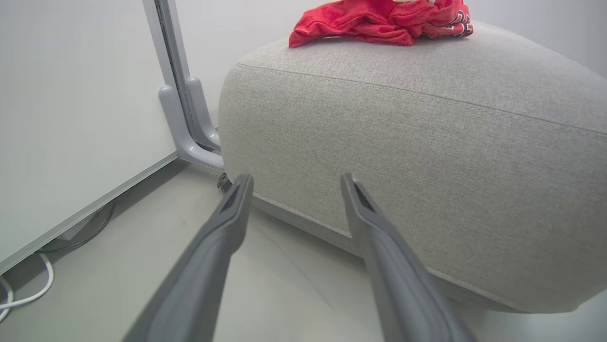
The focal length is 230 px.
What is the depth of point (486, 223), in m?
0.237
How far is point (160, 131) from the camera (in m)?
0.546
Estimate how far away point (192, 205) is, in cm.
56.4
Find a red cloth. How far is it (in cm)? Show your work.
Pixel: (386, 22)
Edge pixels: (297, 24), (469, 21)
Apparent size = √((469 - 297)² + (24 - 21)²) = 172 px
Physical size ≈ 24.1 cm
Depth = focal length × physical size / apparent size = 230 × 24.1 / 172 = 32.2 cm
